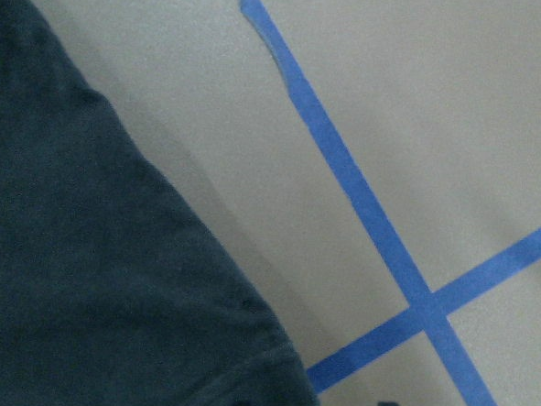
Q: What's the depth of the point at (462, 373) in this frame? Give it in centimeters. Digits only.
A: 16.2
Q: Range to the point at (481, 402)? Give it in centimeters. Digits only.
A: 16.0
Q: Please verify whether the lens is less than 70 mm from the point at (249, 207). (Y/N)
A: N.
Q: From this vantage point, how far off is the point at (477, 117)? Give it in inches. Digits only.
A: 6.8
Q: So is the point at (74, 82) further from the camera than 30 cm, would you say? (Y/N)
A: N.
